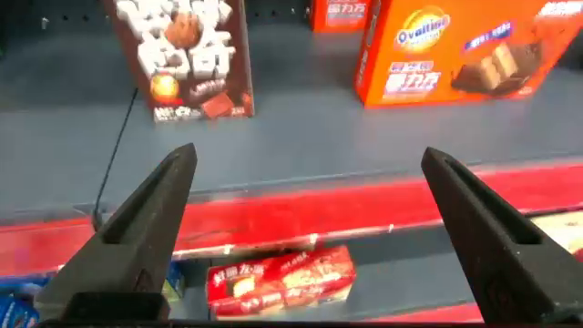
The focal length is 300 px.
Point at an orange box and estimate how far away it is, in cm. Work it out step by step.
Pixel: (455, 50)
Edge pixels: (360, 54), (562, 54)
Apparent span = 562 - 360 = 202 px
True span ≈ 17.9 cm
Distance from the camera = focal length · true span / apparent span = 300 · 17.9 / 202 = 26.6 cm
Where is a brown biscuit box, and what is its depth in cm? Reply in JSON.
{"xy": [182, 55], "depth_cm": 24.2}
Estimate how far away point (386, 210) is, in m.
0.230
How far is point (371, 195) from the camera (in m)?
0.223
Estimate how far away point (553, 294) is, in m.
0.063
